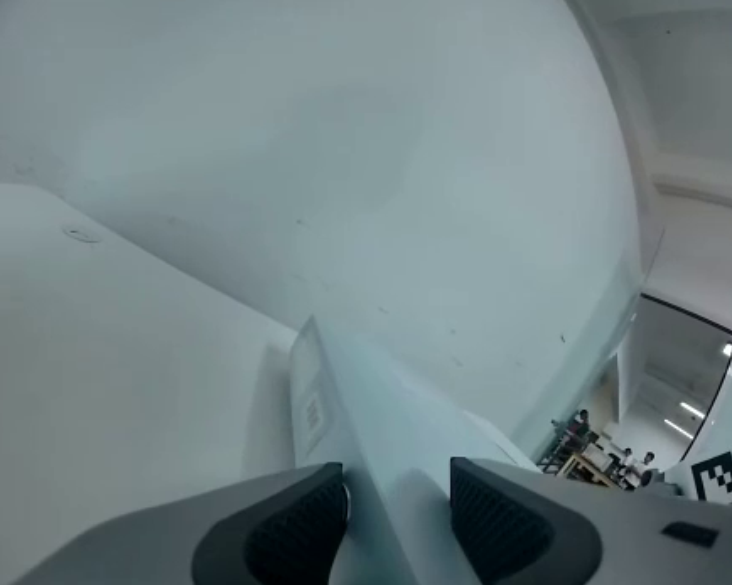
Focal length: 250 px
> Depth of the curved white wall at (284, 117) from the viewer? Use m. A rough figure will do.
0.48 m
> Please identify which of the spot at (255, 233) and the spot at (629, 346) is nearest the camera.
The spot at (255, 233)
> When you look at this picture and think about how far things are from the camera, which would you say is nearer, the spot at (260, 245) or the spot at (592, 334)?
The spot at (260, 245)
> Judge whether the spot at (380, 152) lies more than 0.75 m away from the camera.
No
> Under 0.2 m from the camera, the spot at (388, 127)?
No
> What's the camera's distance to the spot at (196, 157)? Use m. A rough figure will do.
0.45 m
